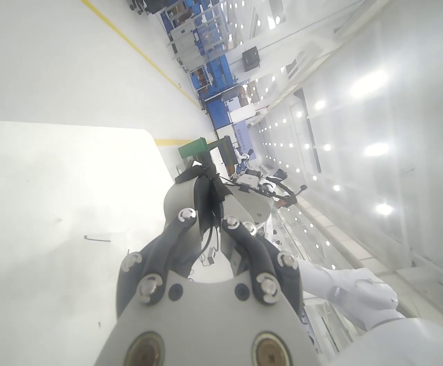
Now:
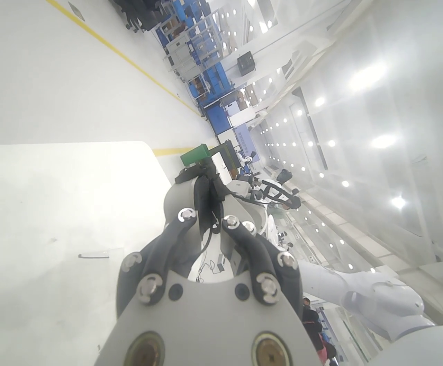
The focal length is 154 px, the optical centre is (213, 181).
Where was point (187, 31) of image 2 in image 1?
[193, 19]
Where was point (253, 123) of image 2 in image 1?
[253, 120]
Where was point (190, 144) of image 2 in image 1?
[189, 136]
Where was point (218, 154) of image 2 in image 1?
[216, 149]
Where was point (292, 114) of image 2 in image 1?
[292, 115]
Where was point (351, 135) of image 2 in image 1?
[347, 141]
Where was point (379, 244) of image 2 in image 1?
[362, 247]
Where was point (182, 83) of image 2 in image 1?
[185, 73]
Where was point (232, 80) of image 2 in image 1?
[236, 74]
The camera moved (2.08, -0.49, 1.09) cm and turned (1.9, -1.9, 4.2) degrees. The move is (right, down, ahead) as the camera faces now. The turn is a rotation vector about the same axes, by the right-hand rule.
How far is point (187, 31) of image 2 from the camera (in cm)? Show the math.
In image 1: (193, 19)
Lens distortion: small
With the camera's turn undone = (193, 19) rotated by (-1.9, 1.9, -4.2) degrees = (188, 32)
Shift in x = 188 - 187 = 1 px, too small to triangulate
Estimated depth ~ 431.3 cm
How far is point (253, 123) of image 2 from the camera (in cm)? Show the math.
In image 1: (253, 120)
Lens distortion: small
With the camera's turn undone = (253, 120) rotated by (-1.9, 1.9, -4.2) degrees = (254, 122)
Shift in x = 254 - 253 = 1 px, too small to triangulate
Estimated depth ~ 722.8 cm
